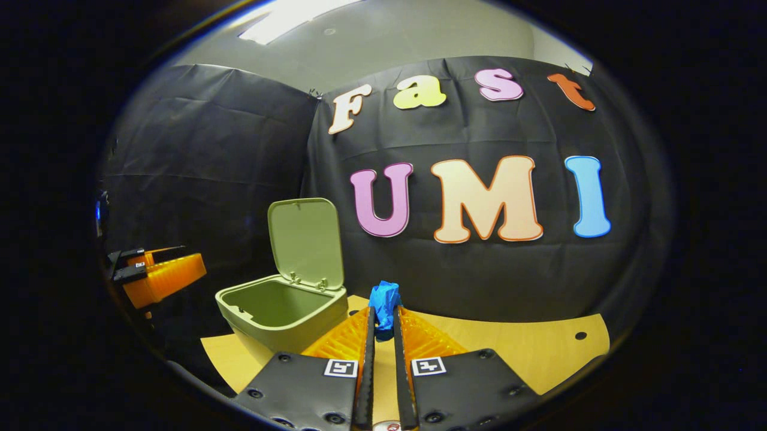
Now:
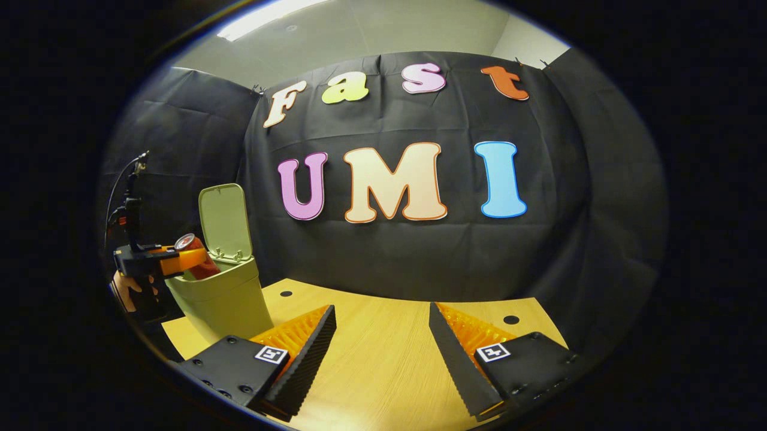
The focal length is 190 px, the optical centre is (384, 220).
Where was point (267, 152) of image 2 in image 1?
[336, 160]
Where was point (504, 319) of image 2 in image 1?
[576, 336]
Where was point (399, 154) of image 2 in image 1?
[492, 167]
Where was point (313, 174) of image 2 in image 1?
[395, 187]
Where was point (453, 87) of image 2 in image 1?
[531, 96]
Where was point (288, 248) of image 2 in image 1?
[361, 266]
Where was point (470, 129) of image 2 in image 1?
[558, 141]
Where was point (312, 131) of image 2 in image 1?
[389, 139]
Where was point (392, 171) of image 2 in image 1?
[487, 187]
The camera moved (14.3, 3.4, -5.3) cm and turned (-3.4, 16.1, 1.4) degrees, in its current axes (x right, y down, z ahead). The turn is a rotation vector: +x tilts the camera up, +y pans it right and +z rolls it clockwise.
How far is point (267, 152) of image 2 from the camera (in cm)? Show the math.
Match in image 1: (336, 160)
Lens distortion: too large to triangulate
Depth by eye ≈ 82.8 cm
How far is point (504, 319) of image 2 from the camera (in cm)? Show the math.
Match in image 1: (576, 336)
Lens distortion: too large to triangulate
Depth by eye ≈ 45.9 cm
